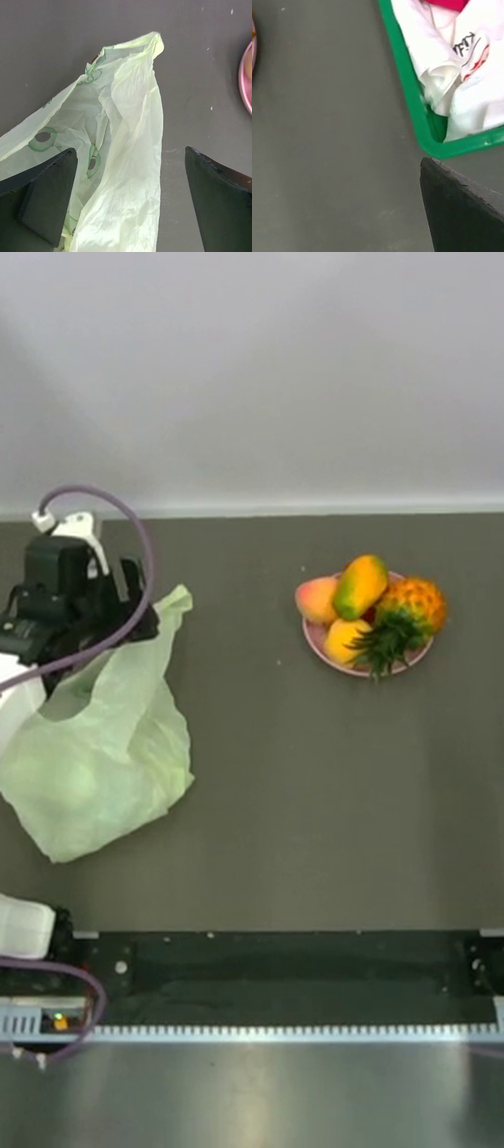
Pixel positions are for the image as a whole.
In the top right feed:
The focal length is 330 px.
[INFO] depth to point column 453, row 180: 11.7 centimeters.
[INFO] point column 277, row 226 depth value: 34.4 centimeters.
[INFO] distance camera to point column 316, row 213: 33.7 centimeters.
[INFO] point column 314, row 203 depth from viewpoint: 33.9 centimeters.
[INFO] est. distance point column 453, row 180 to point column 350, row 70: 26.1 centimeters.
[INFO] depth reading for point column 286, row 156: 35.8 centimeters.
